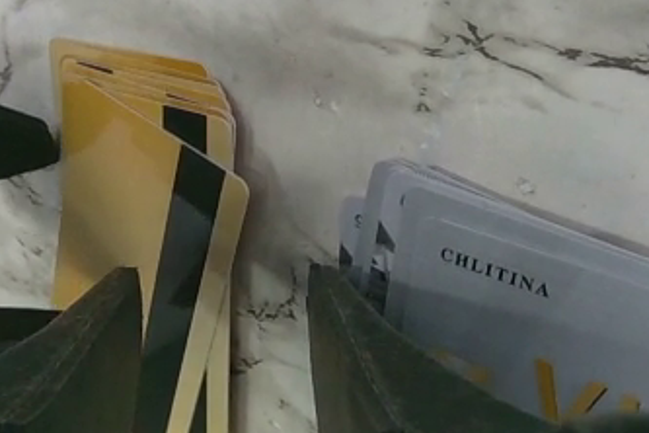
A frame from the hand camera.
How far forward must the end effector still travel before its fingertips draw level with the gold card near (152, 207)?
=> Roughly 2.6 cm.
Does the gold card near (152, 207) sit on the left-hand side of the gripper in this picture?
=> Yes.
